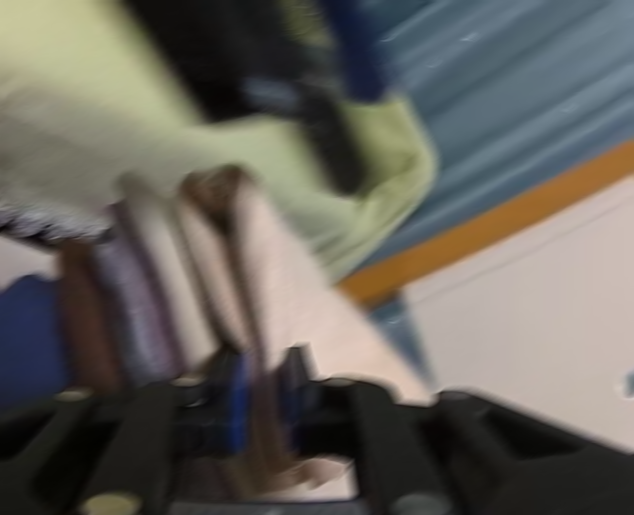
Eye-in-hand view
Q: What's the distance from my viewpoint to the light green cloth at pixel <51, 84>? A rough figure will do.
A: 438 mm
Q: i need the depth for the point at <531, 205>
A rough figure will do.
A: 445 mm
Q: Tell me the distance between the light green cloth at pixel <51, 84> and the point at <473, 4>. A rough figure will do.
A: 1126 mm
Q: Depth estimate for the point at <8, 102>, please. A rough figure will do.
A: 416 mm
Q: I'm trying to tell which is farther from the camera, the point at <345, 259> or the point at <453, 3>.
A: the point at <453, 3>
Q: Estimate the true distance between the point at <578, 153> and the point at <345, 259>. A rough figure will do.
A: 591 mm
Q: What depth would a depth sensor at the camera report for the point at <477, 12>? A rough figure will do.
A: 1204 mm
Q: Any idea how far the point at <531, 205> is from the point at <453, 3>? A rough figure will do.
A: 1013 mm
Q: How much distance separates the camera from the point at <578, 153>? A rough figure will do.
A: 1082 mm
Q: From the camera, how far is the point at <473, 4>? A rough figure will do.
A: 1209 mm
